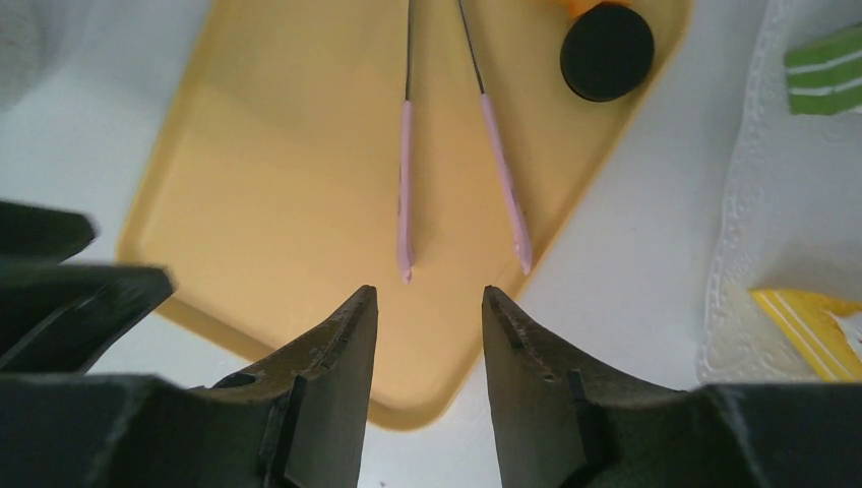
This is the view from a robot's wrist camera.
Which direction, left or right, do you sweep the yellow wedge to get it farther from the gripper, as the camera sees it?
right
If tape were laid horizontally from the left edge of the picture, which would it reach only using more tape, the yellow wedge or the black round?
the yellow wedge
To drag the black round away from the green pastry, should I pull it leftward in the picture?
yes
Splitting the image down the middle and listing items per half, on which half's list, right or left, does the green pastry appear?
right
